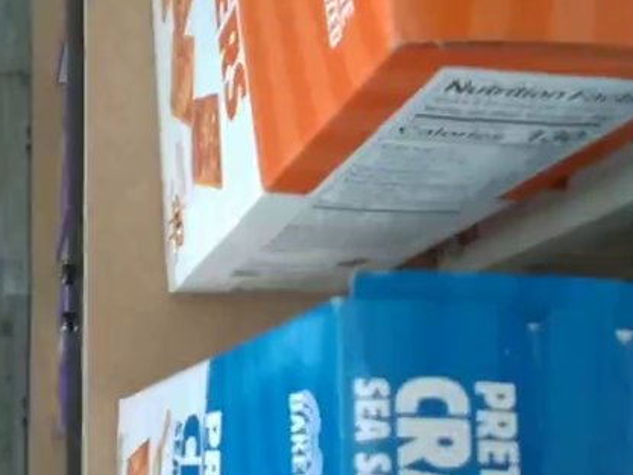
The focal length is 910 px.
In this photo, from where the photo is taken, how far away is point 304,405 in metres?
0.143

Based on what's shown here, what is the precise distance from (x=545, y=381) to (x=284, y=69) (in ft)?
0.314

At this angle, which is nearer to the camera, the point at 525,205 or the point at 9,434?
the point at 525,205

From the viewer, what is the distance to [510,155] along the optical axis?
20.1 cm

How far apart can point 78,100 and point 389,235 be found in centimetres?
18.4

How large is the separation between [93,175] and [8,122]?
2.545 ft

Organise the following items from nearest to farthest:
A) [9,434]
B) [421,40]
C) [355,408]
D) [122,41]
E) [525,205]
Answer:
[355,408], [421,40], [525,205], [122,41], [9,434]

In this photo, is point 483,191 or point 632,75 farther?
point 483,191

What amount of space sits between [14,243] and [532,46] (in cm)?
94.8

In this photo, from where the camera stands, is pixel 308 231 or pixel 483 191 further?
pixel 308 231

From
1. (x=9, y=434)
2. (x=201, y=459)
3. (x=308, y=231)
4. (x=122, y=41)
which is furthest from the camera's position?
(x=9, y=434)

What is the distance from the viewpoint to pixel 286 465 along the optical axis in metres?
0.149

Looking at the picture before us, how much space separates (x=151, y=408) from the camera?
26.1 centimetres

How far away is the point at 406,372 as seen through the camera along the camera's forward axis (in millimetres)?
127

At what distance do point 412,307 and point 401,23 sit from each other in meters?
0.047

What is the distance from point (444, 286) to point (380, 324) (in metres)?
0.011

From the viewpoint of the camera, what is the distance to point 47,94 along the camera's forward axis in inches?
39.92

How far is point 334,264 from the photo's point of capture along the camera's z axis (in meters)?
0.298

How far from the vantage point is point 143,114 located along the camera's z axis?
0.351 meters

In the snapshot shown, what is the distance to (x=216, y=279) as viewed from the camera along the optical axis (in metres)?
0.315

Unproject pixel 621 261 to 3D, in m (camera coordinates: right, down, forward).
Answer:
(0.112, 0.009, 0.344)

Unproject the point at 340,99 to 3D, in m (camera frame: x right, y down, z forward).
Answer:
(0.004, -0.025, 0.169)

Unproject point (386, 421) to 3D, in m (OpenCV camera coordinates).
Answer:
(0.010, 0.025, 0.125)
